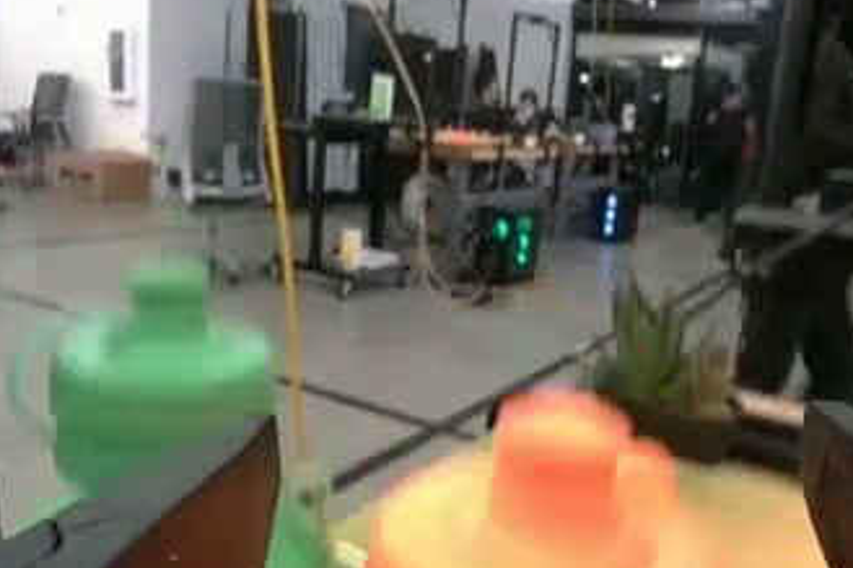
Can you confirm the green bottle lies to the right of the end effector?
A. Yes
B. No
B

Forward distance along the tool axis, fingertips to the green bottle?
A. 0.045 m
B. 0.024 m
A

